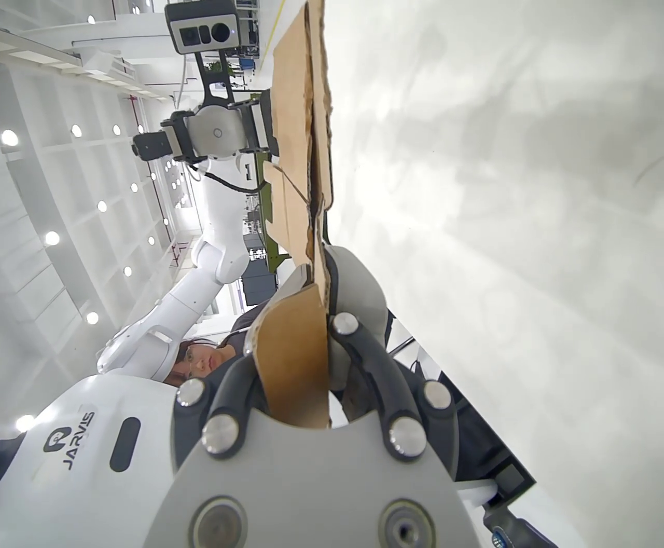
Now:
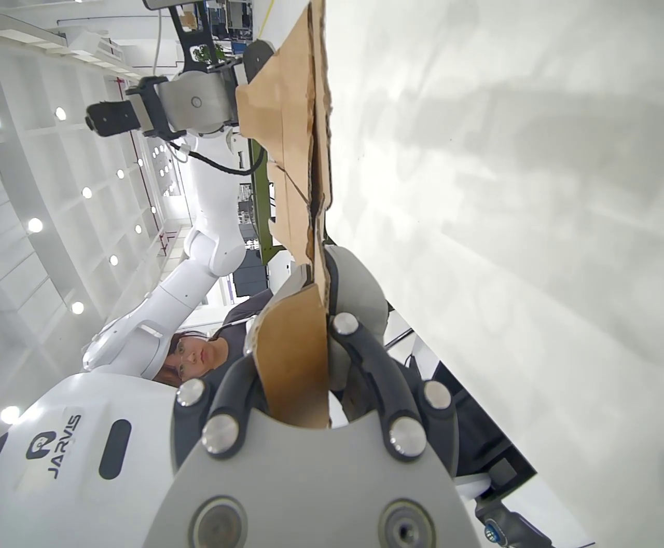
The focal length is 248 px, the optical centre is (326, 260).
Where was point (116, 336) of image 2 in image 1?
[129, 340]
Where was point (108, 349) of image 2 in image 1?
[121, 353]
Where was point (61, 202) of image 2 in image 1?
[77, 215]
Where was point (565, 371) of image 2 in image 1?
[546, 369]
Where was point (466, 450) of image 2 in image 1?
[469, 453]
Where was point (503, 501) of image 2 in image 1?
[509, 507]
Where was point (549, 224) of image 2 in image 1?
[523, 227]
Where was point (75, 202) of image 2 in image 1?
[90, 215]
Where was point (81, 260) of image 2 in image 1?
[96, 271]
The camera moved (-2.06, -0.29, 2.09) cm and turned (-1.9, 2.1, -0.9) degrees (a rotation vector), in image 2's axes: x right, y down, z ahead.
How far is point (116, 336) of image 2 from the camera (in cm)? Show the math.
In image 1: (129, 340)
Lens distortion: too large to triangulate
Estimated depth ≈ 44.8 cm
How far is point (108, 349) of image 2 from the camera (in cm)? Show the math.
In image 1: (121, 353)
Lens distortion: too large to triangulate
Estimated depth ≈ 43.1 cm
